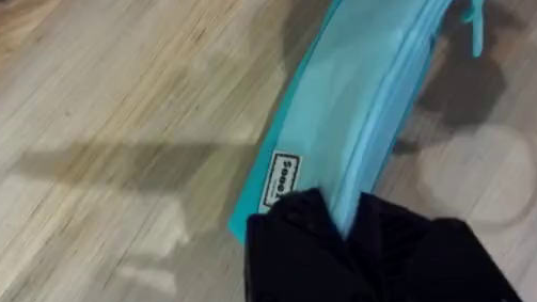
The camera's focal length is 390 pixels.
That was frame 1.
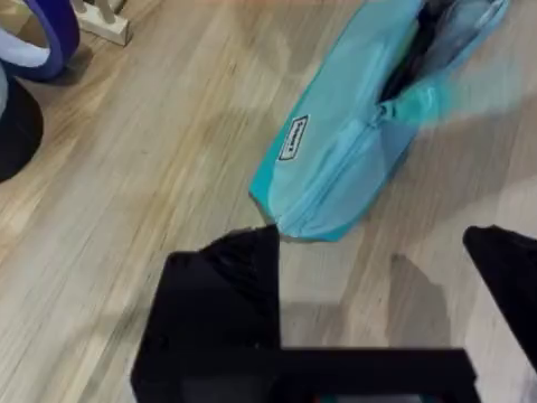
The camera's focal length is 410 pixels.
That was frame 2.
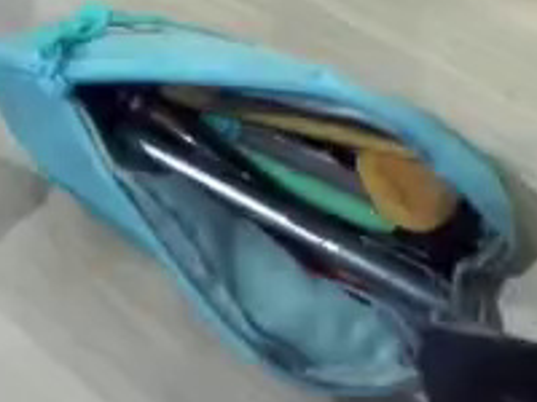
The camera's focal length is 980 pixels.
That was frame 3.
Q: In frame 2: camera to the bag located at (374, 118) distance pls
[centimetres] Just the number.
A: 22.4
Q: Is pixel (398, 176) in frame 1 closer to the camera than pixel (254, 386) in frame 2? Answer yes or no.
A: no
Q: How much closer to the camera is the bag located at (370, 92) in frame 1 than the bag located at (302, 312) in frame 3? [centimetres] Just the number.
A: 15.0
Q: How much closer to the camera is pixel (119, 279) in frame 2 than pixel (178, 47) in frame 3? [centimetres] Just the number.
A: 5.0
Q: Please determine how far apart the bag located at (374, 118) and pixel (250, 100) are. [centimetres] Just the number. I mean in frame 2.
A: 13.6
